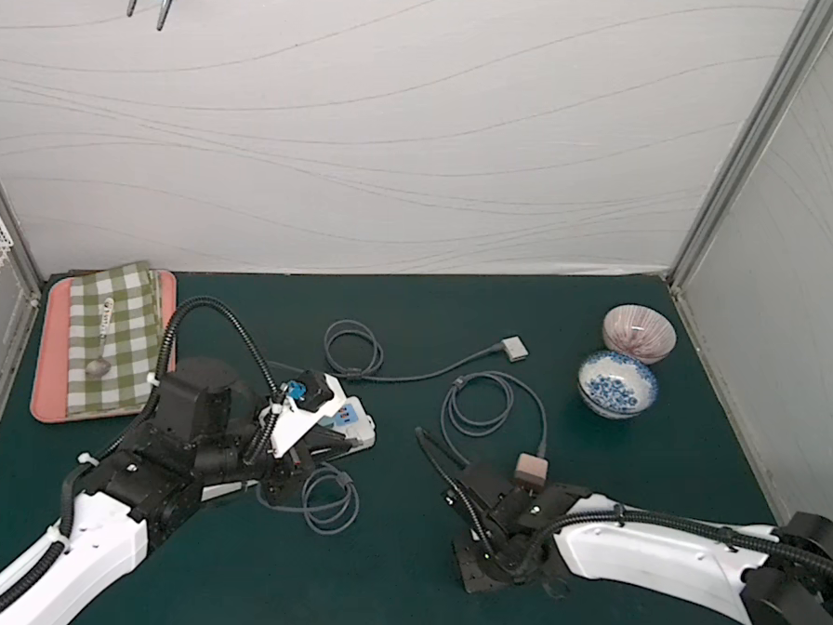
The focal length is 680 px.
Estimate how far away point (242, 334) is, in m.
0.645
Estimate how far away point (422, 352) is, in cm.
110.7
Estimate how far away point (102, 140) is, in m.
1.054
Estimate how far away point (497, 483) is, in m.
0.723
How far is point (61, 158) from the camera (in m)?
1.071
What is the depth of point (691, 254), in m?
1.206
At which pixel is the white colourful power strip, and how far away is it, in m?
(352, 420), 1.015 m
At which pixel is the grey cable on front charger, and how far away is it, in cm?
(330, 495), 95.6 cm
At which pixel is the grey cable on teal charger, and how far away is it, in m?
(353, 349), 1.117 m
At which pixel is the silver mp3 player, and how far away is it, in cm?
(516, 350), 111.8 cm
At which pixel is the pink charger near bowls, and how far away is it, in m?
(533, 471), 0.978 m
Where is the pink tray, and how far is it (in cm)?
(49, 391), 106.4 cm
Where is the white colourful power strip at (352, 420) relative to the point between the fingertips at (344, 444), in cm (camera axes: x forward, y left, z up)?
25.9, -1.7, -0.5
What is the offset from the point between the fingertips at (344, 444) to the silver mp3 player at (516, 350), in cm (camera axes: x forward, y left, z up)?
36.2, -28.9, 9.9
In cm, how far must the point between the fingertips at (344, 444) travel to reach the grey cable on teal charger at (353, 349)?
37.6
